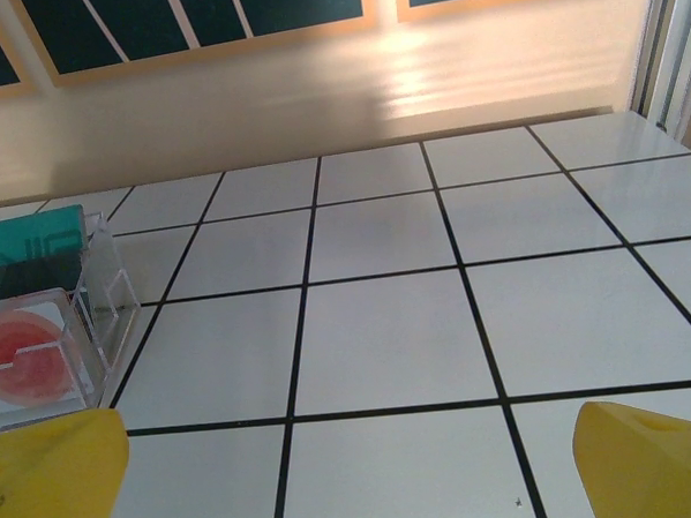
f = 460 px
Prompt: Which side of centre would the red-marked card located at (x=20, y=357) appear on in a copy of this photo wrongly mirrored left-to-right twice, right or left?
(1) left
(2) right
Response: 1

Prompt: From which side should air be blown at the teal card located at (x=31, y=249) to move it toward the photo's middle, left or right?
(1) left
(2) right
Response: 1

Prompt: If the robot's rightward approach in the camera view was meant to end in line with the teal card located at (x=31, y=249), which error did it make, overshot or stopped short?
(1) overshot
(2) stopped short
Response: 1

